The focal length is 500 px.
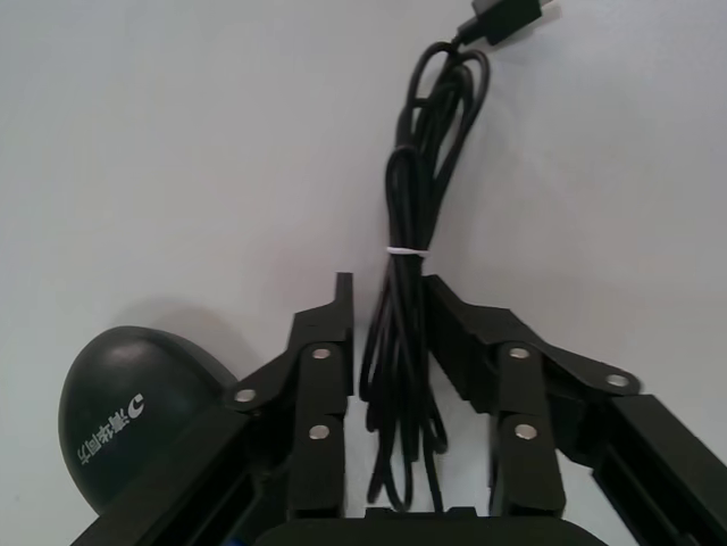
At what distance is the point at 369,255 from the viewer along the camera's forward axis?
6.73 inches

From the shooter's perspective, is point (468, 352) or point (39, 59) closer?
point (468, 352)

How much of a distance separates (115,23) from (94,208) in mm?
70

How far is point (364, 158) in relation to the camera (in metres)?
0.17

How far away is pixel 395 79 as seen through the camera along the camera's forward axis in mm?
167

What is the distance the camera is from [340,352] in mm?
118

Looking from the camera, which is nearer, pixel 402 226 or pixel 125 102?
pixel 402 226

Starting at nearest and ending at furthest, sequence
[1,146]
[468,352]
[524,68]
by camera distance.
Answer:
[468,352] → [524,68] → [1,146]

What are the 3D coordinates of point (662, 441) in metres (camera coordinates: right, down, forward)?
(0.055, 0.031, 0.091)

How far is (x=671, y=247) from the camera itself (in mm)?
154

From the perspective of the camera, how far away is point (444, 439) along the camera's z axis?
165mm

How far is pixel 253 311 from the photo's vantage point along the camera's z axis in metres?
0.18

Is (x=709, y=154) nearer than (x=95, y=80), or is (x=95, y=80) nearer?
(x=709, y=154)

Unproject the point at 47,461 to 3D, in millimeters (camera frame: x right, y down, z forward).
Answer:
(-130, 77, 198)

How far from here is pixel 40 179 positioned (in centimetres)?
19.3

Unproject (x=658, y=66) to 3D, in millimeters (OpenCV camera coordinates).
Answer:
(91, -64, 153)

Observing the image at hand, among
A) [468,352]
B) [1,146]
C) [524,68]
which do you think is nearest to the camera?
[468,352]

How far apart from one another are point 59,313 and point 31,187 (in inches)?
2.03

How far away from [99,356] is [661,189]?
197 millimetres

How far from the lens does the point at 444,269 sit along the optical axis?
0.17 metres

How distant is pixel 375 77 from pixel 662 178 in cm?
9.7

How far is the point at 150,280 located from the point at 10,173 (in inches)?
2.97

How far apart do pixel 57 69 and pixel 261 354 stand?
0.14 meters
